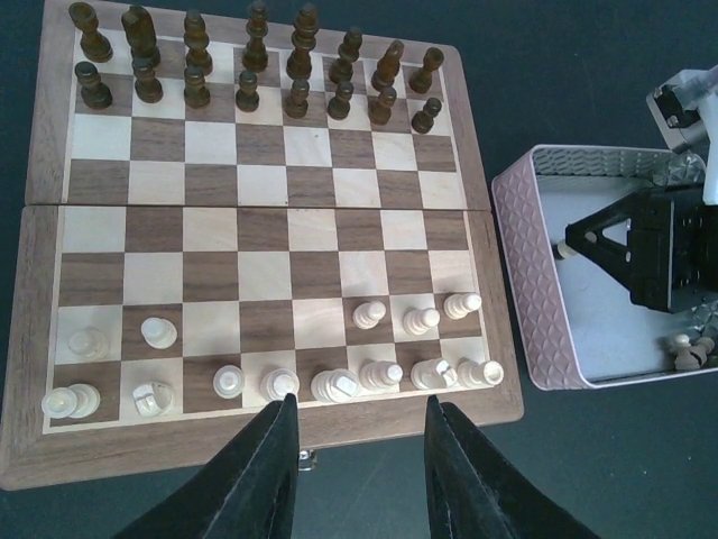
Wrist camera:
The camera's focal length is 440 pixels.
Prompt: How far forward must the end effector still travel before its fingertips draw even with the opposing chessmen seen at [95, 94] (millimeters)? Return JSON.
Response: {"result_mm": 197}

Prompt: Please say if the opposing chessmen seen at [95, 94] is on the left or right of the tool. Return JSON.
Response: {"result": "left"}

